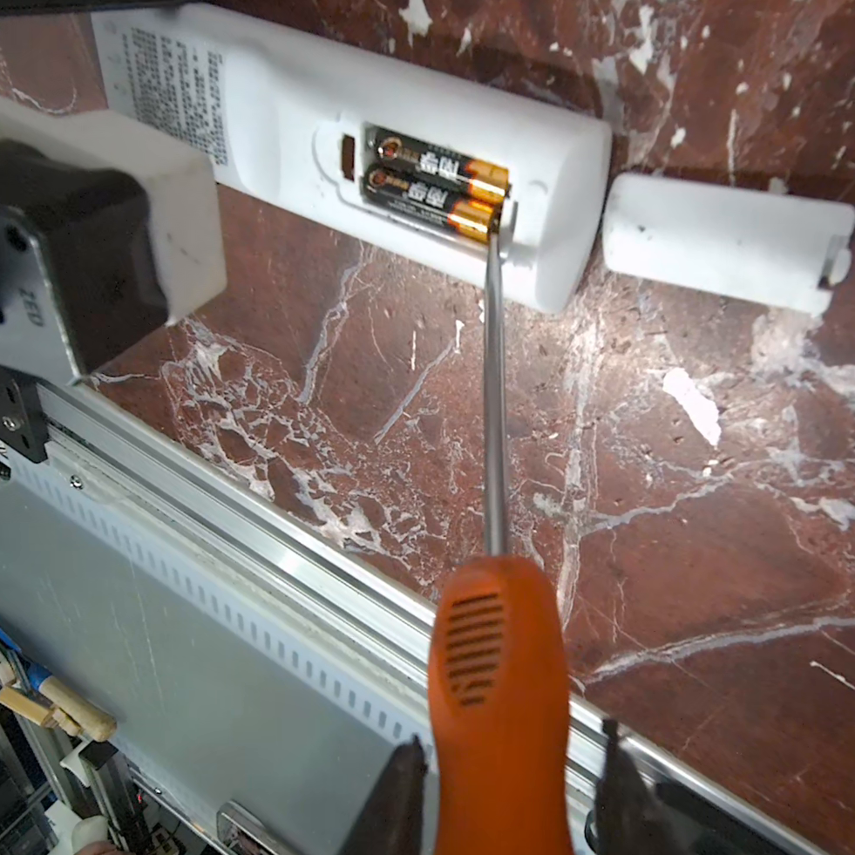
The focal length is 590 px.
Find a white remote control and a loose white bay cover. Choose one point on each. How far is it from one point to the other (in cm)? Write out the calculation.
White remote control: at (289, 128), depth ≈ 17.7 cm
Loose white bay cover: at (718, 240), depth ≈ 15.2 cm
Offset across the image ≈ 12.6 cm
Depth offset = 17.7 - 15.2 = 2.5 cm
Straight-line distance = sqrt(offset across the image^2 + depth offset^2) = sqrt(12.6^2 + 2.5^2) = 12.8 cm
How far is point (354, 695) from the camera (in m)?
0.358
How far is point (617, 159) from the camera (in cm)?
16.1
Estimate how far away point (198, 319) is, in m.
0.269
